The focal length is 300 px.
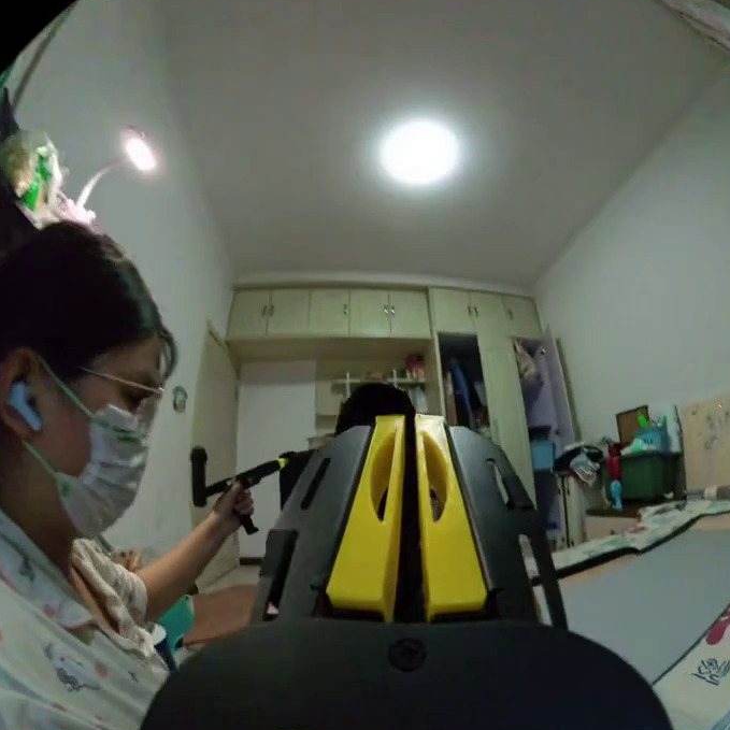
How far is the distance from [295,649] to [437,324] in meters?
4.784

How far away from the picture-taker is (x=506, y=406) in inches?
159.39

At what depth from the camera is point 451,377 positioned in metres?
4.476

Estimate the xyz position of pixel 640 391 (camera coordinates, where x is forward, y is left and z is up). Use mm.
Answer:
(2511, -3067, -150)

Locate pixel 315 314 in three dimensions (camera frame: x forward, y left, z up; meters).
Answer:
(4.908, 0.795, 0.818)

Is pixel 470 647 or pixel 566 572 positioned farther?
pixel 566 572

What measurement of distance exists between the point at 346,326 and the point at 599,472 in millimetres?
4043

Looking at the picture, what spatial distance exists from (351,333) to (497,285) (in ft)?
8.870

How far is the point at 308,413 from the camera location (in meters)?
4.951

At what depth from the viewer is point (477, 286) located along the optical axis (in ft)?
16.258

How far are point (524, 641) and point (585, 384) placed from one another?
4572 millimetres

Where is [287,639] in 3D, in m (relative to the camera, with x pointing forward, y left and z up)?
(0.040, 0.017, -0.048)

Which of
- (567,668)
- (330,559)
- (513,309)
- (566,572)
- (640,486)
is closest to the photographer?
(567,668)

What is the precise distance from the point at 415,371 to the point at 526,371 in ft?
6.028

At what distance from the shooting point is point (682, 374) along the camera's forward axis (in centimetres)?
195.4

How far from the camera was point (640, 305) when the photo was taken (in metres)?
2.552

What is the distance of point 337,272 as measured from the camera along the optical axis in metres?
4.971

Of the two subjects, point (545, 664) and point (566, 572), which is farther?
point (566, 572)

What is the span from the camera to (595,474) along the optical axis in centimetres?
252.6

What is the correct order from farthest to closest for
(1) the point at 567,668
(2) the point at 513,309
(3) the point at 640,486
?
1. (2) the point at 513,309
2. (3) the point at 640,486
3. (1) the point at 567,668

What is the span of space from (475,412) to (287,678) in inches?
181.32

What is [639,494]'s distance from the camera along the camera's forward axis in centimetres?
188.3

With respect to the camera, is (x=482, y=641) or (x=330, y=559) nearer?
(x=482, y=641)
